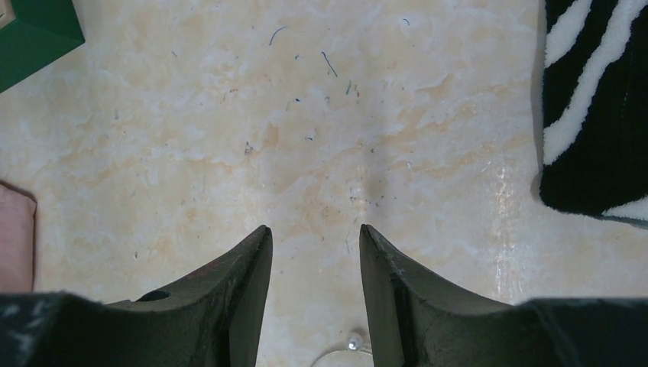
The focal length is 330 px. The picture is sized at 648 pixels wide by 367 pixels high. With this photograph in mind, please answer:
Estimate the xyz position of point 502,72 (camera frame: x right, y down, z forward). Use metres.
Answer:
(0.126, -0.080, 0.232)

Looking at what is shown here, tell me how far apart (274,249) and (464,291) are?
0.755 ft

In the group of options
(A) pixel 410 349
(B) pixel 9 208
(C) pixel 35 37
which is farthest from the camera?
(B) pixel 9 208

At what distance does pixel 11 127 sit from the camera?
0.378m

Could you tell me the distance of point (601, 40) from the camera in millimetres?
195

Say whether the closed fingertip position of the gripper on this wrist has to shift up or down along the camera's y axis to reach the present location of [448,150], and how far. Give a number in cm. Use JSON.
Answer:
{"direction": "up", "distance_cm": 4.7}

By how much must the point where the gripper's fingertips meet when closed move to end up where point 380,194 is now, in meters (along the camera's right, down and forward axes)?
(0.048, -0.013, 0.115)

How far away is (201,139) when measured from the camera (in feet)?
1.007

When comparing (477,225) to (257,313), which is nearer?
(257,313)

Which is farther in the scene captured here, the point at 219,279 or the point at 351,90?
the point at 351,90

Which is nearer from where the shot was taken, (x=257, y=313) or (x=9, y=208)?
(x=257, y=313)

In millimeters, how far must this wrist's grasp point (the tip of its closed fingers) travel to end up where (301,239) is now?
140

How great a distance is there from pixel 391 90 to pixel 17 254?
1.439 feet

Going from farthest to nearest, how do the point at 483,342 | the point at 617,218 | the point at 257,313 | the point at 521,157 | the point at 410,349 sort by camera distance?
the point at 521,157, the point at 617,218, the point at 257,313, the point at 410,349, the point at 483,342

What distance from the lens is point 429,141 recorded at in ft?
0.820

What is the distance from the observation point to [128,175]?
0.335 meters

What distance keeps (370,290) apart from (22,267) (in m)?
0.442

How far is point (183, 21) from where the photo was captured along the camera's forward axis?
30.2cm

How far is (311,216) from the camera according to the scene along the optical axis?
282 mm

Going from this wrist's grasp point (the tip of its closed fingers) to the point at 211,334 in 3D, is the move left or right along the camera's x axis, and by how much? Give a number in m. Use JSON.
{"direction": "left", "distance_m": 0.019}

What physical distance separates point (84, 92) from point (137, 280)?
0.672 ft

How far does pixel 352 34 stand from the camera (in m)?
0.260

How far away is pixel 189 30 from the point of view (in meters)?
0.301

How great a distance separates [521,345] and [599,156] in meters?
0.213

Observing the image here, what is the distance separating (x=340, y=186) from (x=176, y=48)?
7.97 inches

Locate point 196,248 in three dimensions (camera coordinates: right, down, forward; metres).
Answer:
(-0.124, 0.060, 0.318)

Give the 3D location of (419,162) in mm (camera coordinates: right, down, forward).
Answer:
(73, -18, 253)
